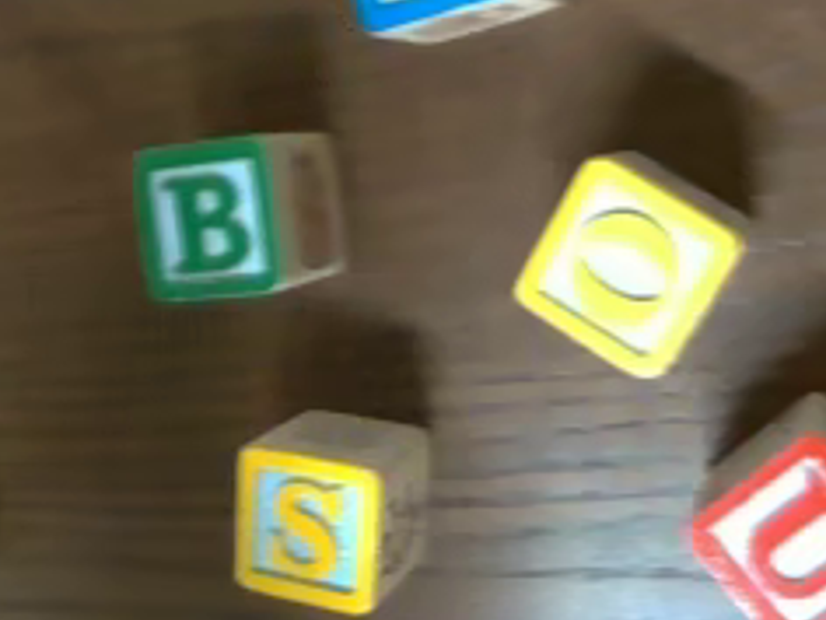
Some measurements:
If the yellow block seen at 635,253 slides left in the image, does the sideways gap between it and the red-faced block seen at 806,520 get smaller?
no
A vertical partition drawn in the image halfway between the red-faced block seen at 806,520 and the yellow block seen at 635,253 splits the picture in two. Which part holds the red-faced block seen at 806,520: right or left?
right
